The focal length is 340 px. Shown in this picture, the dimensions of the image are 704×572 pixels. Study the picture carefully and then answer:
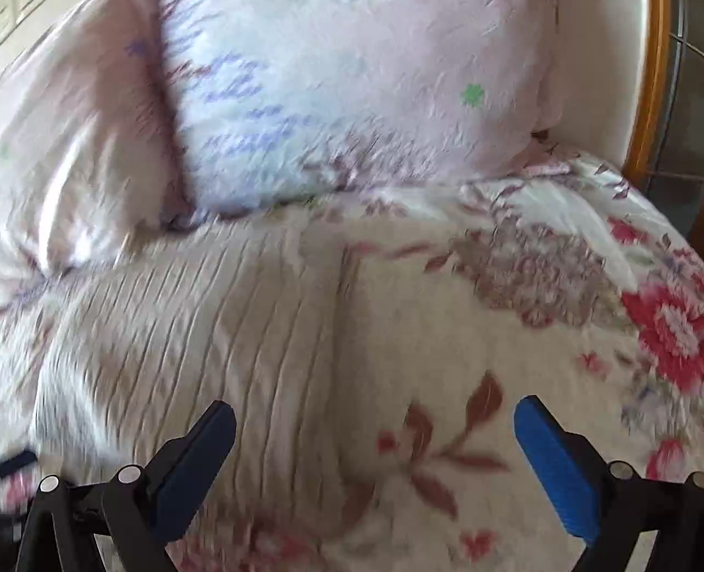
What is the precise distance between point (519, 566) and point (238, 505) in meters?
0.137

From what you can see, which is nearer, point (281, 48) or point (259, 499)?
point (259, 499)

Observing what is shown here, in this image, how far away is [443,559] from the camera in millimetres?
108

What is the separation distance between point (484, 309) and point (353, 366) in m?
0.098

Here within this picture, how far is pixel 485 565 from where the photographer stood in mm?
100

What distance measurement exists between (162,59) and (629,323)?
19.61 inches

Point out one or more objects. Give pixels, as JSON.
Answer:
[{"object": "sweater", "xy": [197, 332]}]

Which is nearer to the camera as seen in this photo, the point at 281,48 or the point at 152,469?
the point at 152,469

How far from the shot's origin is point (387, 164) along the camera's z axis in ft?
1.107

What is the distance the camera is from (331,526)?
13.0cm

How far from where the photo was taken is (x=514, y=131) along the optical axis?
0.317 meters

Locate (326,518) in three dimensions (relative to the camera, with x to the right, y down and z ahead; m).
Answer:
(-0.014, 0.111, 0.133)

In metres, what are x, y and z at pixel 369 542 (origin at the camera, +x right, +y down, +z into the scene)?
(0.006, 0.118, 0.122)

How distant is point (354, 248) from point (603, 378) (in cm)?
21.8

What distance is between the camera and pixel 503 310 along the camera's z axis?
8.42 inches

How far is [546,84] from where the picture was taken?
12.01 inches

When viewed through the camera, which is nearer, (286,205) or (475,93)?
(475,93)

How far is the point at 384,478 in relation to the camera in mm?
146
